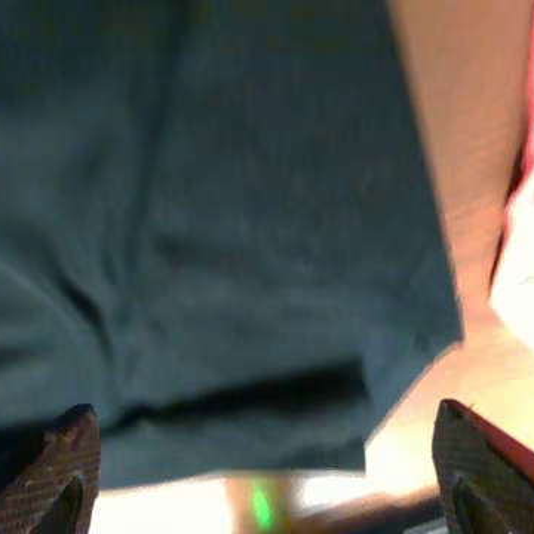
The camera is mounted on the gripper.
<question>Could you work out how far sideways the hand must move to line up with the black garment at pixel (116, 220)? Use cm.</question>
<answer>6.1 centimeters to the left</answer>
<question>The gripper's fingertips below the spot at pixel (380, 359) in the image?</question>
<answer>yes</answer>
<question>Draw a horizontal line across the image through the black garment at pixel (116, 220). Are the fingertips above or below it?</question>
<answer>below</answer>
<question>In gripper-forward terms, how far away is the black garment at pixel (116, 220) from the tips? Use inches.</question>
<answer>about 4.6 inches</answer>
